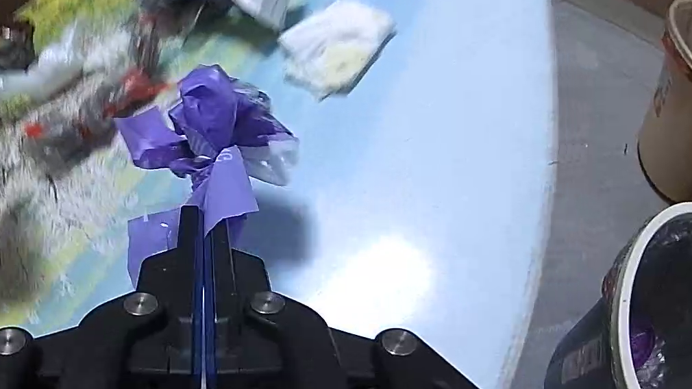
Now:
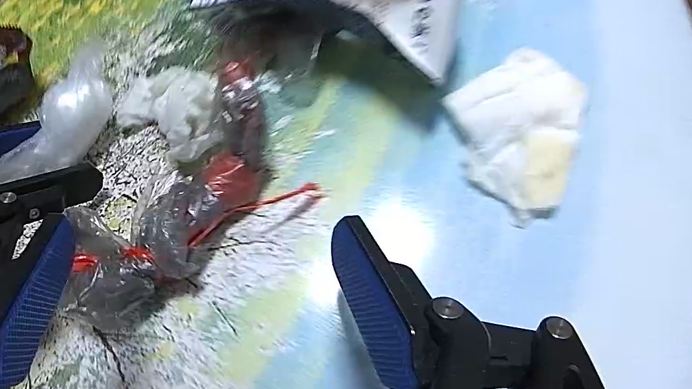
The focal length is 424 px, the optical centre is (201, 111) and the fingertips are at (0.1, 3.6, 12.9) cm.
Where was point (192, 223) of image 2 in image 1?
[107, 104]
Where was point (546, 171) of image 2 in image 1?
[340, 64]
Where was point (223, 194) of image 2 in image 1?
[129, 90]
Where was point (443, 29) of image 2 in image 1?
out of view
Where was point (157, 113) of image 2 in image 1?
[105, 61]
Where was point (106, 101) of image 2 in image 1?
[79, 60]
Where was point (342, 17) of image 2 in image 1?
out of view
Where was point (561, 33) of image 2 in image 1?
out of view
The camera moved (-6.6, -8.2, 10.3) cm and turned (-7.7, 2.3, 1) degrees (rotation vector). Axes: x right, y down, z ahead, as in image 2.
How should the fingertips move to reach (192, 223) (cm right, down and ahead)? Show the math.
In image 1: (107, 104)
Lens distortion: small
With the camera's turn undone = (107, 104) rotated by (7.7, -2.3, -1) degrees = (87, 48)
Shift in y = 48 − 223 = -175 px
Pixels from centre = 48 − 111 = -63 px
Depth = (focal length × move down − pixels from centre × move ahead) / shift = (424 × (-8.2) − (-63) × 10.3) / (-175) = (-3476.8 − (-648.9)) / (-175) = -2827.9 / (-175) = 16.2 cm
Right of the camera = (x − centre x) × depth / focal length = (192 − 201) × 16.2 / 424 = -0.3 cm
Down from the camera = (y − centre y) × depth / focal length = (223 − 111) × 16.2 / 424 = 4.3 cm
From the fingertips = (right, down, depth) − fingertips = (-0.3, 4.3, 16.2) − (0.1, 3.6, 12.9) = (-0.4, 0.7, 3.3) cm
Between the fingers? no
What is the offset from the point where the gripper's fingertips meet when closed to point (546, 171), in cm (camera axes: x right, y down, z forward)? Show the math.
In image 1: (340, 64)
Lens distortion: too large to triangulate
Estimated depth ≈ 12.4 cm
Right of the camera ≈ 13.5 cm
Down from the camera ≈ 2.3 cm
From the fingertips = (right, down, depth) − fingertips = (13.5, 2.3, 12.4) − (0.1, 3.6, 12.9) = (13.4, -1.3, -0.5) cm
Between the fingers? no
